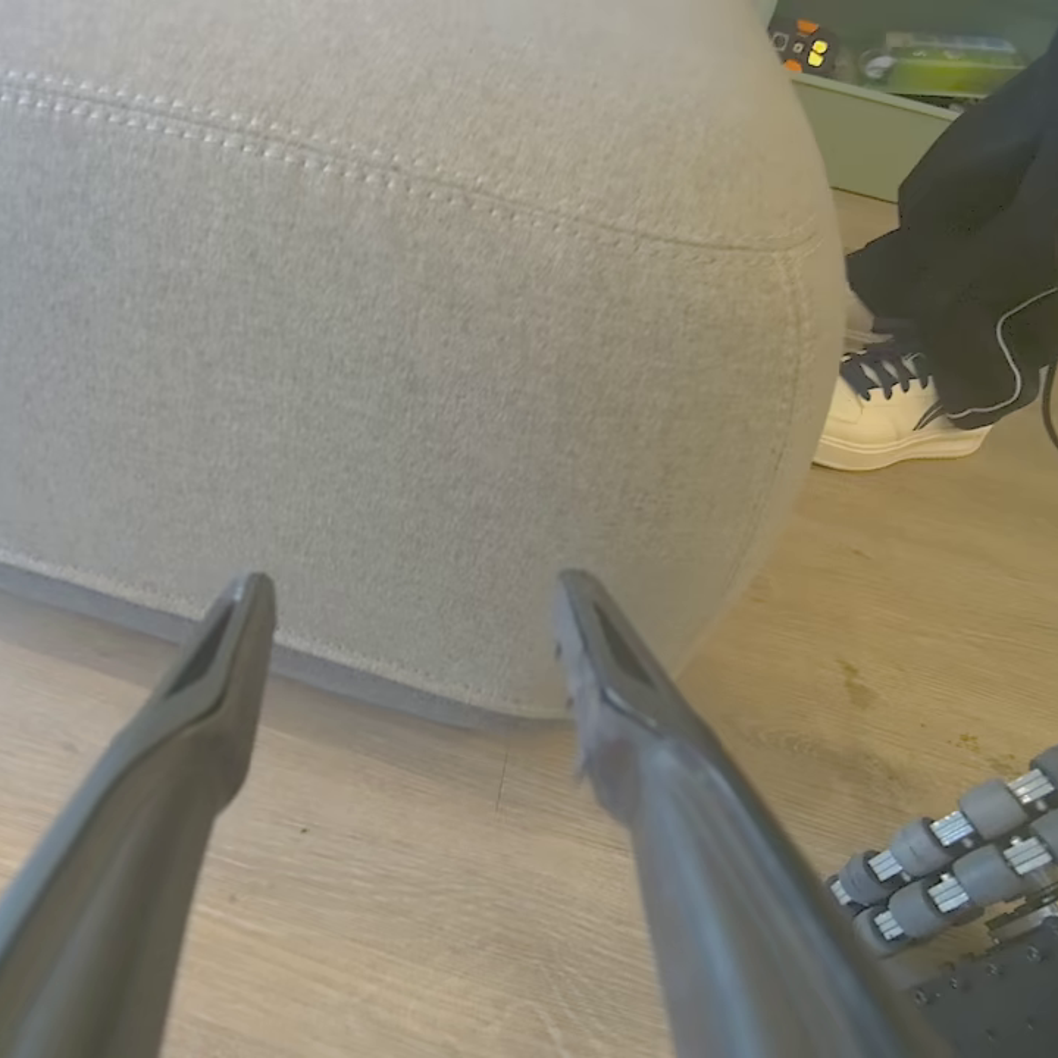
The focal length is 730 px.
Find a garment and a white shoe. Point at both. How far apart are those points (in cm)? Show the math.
Garment: at (932, 276), depth ≈ 68.3 cm
White shoe: at (886, 423), depth ≈ 71.5 cm
Difference in the image plane ≈ 14.2 cm
Depth difference = 71.5 - 68.3 = 3.2 cm
Straight-line distance = √(difference in the image plane² + depth difference²) = √(14.2² + 3.2²) = 14.6 cm
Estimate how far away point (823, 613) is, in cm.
58.7
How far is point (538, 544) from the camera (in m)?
0.27
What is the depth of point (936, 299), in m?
0.68
